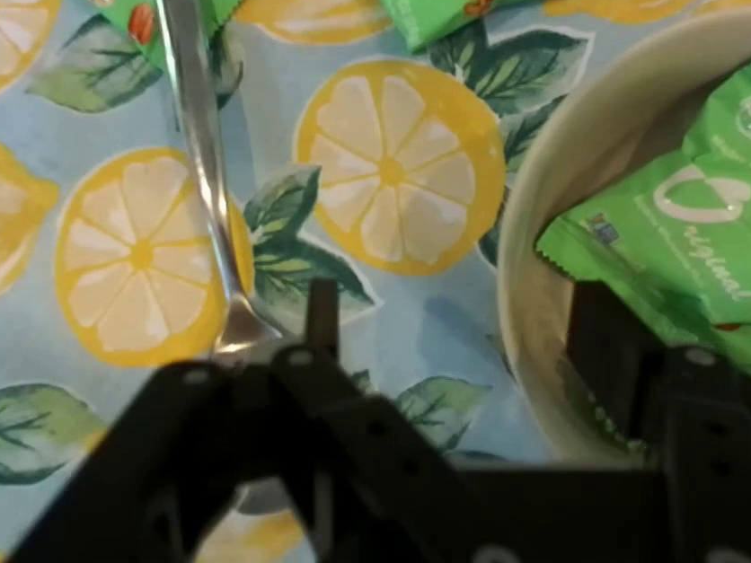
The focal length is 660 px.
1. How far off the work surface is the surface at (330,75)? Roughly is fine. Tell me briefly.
It's 0 mm up.
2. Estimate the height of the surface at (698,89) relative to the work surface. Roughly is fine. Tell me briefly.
Its height is 32 mm.
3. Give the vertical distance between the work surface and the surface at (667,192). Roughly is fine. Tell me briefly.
Its height is 33 mm.
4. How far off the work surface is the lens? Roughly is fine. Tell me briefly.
The camera is at 236 mm.
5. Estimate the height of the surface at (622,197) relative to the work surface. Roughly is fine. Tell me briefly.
Its height is 27 mm.
